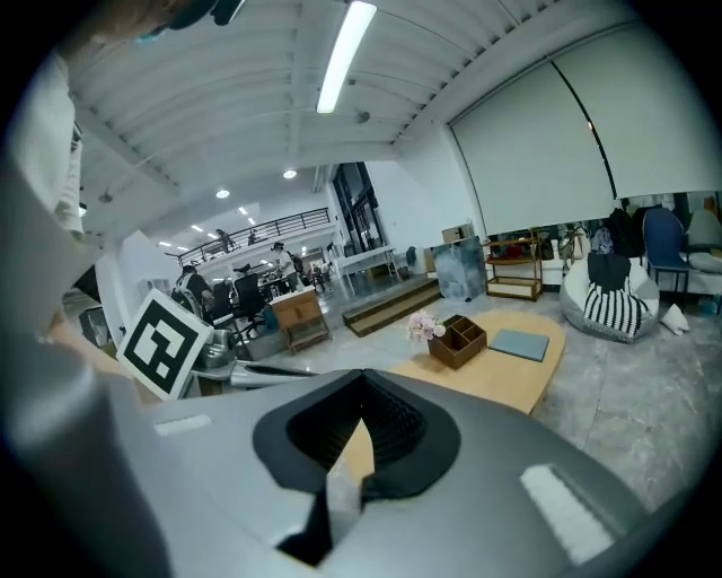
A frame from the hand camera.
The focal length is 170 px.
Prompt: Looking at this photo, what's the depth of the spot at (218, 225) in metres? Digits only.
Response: 4.43

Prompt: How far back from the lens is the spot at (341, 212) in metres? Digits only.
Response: 5.27

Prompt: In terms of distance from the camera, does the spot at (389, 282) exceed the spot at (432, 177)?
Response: yes

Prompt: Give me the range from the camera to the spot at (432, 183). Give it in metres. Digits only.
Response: 2.36

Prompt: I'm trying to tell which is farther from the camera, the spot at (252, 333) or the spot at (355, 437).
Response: spot at (252, 333)

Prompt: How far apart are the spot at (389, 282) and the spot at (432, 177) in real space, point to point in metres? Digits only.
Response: 2.02

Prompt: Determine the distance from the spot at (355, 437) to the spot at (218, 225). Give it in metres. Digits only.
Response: 6.72

